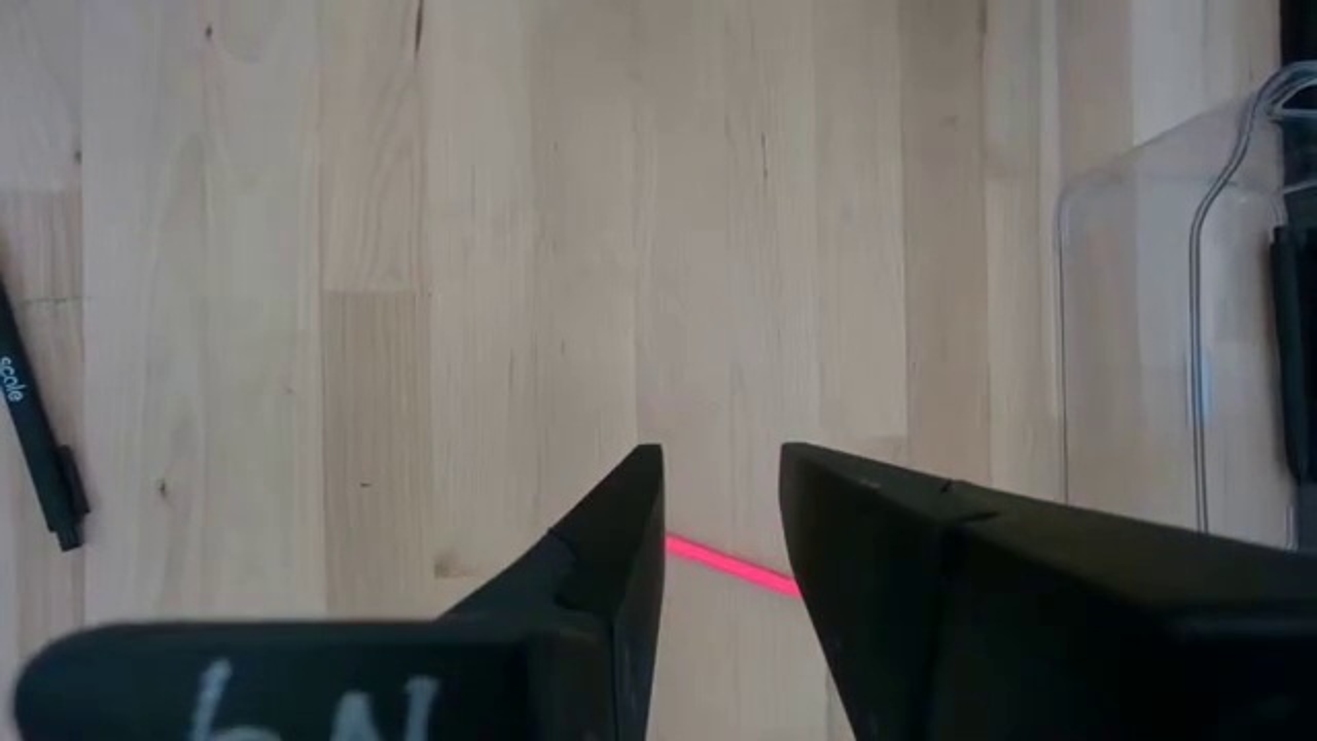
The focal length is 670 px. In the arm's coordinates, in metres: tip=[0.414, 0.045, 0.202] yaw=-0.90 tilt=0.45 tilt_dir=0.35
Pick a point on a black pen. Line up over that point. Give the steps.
Black pen: pixel (52, 466)
Where the gripper would land: (607, 441)
Gap right in the image ≈ -0.232 m
Gap up in the image ≈ -0.010 m
Image right, in the arm's axes = (cos(yaw), sin(yaw)) = (cos(-0.90), sin(-0.90)) = (0.622, -0.783)
Image up, in the arm's axes = (-sin(yaw), cos(yaw)) = (0.783, 0.622)
Move = gap right · image right + gap up · image up = -0.232 · (0.622, -0.783) + (-0.010) · (0.783, 0.622) = (-0.152, 0.175) m
Goal = tip + move = (0.414, 0.045) + (-0.152, 0.175) = (0.262, 0.220) m
Length of the move = √((-0.152)² + 0.175²) = 0.232 m
Lined up before moving (within 0.02 m)? 0.232 ≥ 0.02, so no
